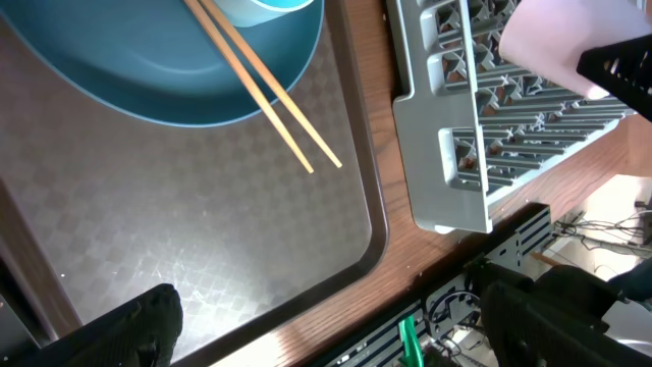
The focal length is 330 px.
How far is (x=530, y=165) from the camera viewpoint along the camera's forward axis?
370mm

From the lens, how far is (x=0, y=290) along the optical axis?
202 mm

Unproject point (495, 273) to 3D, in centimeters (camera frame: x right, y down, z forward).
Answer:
(21.5, 11.5, 42.4)

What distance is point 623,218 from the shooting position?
2023 millimetres

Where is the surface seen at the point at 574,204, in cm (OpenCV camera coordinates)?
(46.5, 3.8, 62.0)

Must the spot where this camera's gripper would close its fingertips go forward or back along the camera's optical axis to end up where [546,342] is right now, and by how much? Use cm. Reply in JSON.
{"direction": "back", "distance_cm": 2.6}

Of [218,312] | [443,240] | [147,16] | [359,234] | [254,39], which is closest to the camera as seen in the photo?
[147,16]

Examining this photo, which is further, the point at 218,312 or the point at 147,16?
the point at 218,312

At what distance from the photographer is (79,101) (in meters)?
0.228

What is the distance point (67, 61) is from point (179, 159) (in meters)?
0.095

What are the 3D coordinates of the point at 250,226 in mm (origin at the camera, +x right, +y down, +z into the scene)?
(-72, 39, 303)

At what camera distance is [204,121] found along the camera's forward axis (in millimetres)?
227

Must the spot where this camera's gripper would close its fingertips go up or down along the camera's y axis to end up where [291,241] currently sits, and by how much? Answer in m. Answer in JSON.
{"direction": "down", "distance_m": 0.022}

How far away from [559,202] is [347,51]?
0.508 meters

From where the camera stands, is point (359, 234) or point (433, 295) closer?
point (359, 234)

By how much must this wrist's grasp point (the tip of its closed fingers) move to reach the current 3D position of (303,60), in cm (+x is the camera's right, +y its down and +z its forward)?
(-1.9, -13.1, 16.5)

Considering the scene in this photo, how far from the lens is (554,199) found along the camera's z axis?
58.0 cm

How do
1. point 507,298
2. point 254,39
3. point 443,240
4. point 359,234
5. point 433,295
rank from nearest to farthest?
point 507,298, point 254,39, point 359,234, point 433,295, point 443,240

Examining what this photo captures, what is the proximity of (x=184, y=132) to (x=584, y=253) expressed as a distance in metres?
2.825

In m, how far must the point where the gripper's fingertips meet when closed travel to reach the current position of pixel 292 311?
0.254

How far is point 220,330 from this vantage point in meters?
0.303

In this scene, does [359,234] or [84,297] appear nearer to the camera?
[84,297]

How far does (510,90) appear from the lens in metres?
0.444

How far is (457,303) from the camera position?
1.409ft

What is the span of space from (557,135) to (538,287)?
0.217m

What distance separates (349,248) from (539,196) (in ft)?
1.258

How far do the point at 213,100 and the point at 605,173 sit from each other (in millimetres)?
781
